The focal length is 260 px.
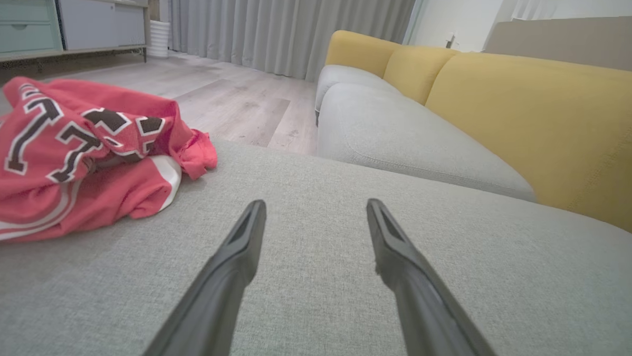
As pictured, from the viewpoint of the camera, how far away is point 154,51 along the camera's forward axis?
2.715 m

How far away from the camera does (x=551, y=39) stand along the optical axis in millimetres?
1159

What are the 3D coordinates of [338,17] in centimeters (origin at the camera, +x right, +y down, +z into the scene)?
(28.6, -200.6, 325.6)

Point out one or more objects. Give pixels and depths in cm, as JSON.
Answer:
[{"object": "cabinet", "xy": [56, 22], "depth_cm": 150.2}]

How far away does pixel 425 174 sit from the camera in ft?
2.032

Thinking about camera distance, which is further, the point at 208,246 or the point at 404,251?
the point at 208,246

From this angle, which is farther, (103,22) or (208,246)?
(103,22)

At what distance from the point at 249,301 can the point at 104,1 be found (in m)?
2.601

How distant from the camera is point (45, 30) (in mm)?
1449

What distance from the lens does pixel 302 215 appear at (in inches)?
10.81

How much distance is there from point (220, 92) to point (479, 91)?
5.887 feet

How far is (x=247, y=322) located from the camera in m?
0.168

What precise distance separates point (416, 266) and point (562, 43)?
1.594 metres

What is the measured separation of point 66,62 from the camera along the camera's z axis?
6.316 feet

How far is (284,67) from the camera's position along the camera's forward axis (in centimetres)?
349.9

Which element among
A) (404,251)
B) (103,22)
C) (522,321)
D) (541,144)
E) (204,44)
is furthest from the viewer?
(204,44)

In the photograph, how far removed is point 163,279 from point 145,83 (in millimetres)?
2191

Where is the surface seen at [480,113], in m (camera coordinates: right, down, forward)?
(0.677, -0.267, 1.059)
